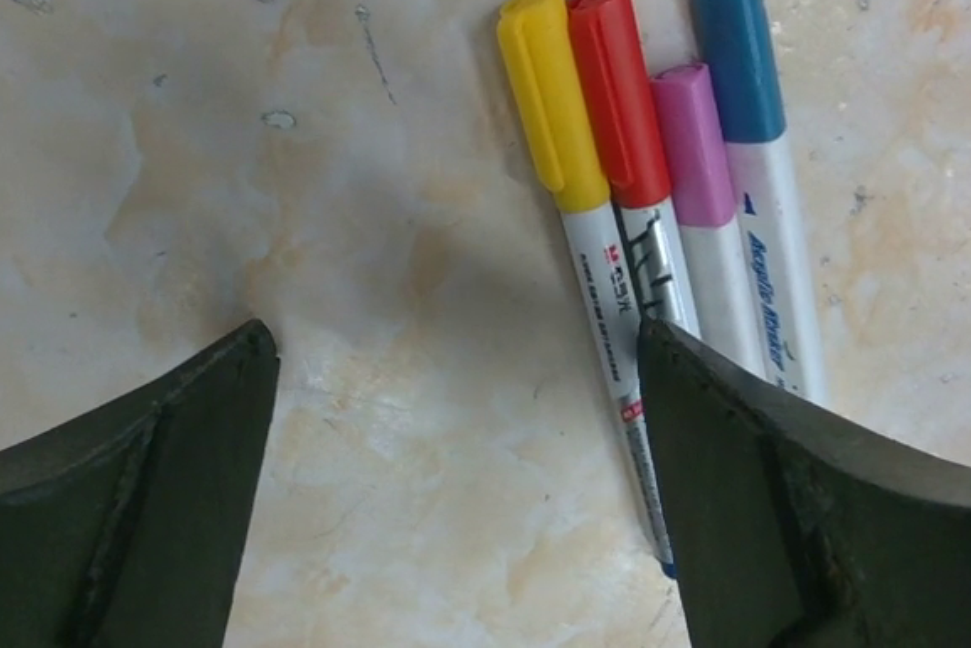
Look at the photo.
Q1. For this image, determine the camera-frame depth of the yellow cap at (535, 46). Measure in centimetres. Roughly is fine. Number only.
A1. 13

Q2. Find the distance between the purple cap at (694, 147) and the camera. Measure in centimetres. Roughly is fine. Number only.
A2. 14

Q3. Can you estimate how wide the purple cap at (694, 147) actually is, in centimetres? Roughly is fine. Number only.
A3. 1

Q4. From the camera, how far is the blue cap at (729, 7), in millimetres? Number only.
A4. 130

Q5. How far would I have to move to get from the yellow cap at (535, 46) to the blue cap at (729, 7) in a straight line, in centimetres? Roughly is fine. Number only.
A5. 4

